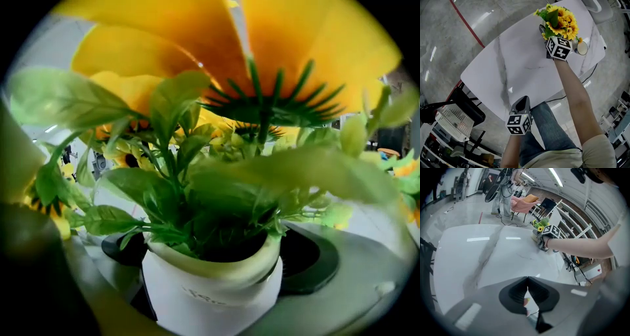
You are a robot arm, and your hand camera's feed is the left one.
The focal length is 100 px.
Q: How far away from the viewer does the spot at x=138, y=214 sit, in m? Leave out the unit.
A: 0.794
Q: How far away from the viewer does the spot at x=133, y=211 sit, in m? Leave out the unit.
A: 0.850
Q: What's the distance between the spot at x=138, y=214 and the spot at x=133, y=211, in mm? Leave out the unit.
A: 128
